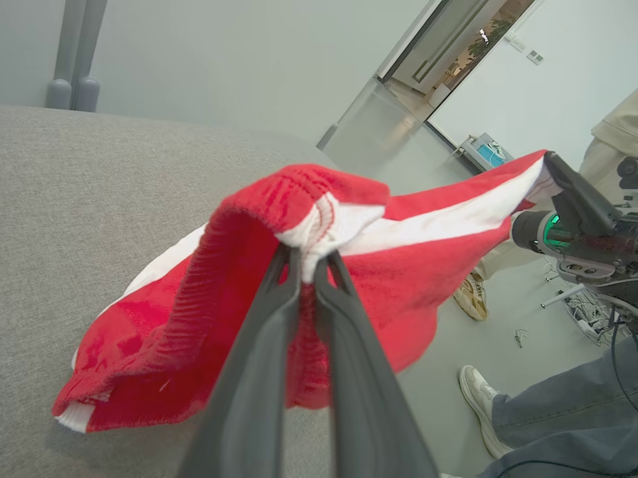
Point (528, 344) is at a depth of 151.6 cm.
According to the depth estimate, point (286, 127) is 111.2 cm from the camera.
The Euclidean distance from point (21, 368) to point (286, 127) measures 104.5 cm.
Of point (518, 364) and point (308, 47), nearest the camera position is point (308, 47).
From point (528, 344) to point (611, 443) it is 106.5 cm.
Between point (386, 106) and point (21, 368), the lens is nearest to point (21, 368).
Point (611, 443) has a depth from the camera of 55.8 cm.
